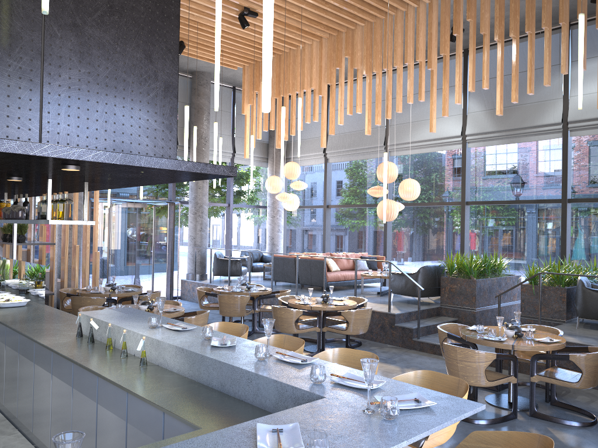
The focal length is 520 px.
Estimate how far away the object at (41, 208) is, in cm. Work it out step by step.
Endpoints: (43, 194), (43, 219)
Real span ≈ 26.1 cm
Span in the image = 219 - 194 = 25 px
Distance from the camera = focal length × real span / span in the image = 520 × 26.1 / 25 = 542.9 cm
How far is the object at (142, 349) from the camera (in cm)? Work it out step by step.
Endpoints: (142, 336), (145, 366)
Real span ≈ 21.1 cm
Span in the image = √((145 - 142)² + (366 - 336)²) = 30 px
Distance from the camera = focal length × real span / span in the image = 520 × 21.1 / 30 = 365.7 cm
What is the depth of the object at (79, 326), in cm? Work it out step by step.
Endpoints: (80, 313), (78, 337)
Real span ≈ 20.6 cm
Span in the image = √((80 - 78)² + (337 - 313)²) = 24 px
Distance from the camera = focal length × real span / span in the image = 520 × 20.6 / 24 = 446.3 cm
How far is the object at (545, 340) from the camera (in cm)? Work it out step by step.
Endpoints: (533, 340), (560, 340)
Real span ≈ 28.6 cm
Span in the image = 560 - 533 = 27 px
Distance from the camera = focal length × real span / span in the image = 520 × 28.6 / 27 = 550.8 cm
